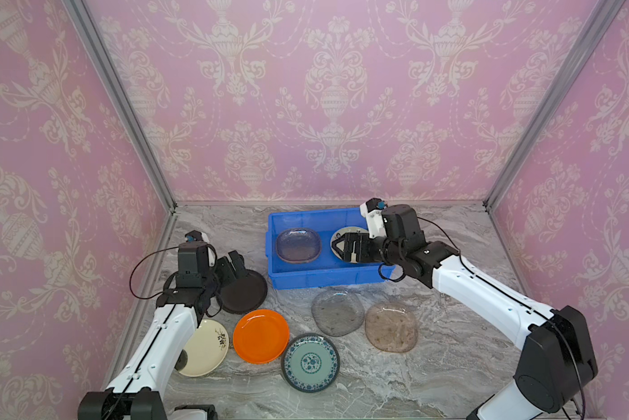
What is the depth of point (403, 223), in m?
0.642
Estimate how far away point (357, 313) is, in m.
0.950
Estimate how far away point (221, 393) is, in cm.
82.8
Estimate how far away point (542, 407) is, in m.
0.472
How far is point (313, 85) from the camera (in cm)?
92.7
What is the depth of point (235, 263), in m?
0.793
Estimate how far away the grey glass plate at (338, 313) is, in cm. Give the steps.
Edge pixels: (312, 313), (364, 313)
True span: about 14.9 cm
Span in pixels = 364 - 312 = 52 px
Focal length: about 330 px
Depth = focal length * true span / span in pixels = 330 * 14.9 / 52 = 94.6 cm
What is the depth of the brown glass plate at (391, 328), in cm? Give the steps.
Edge pixels: (391, 303), (391, 353)
True span: about 13.7 cm
Span in pixels = 353 - 303 = 50 px
Depth = focal length * true span / span in pixels = 330 * 13.7 / 50 = 90.4 cm
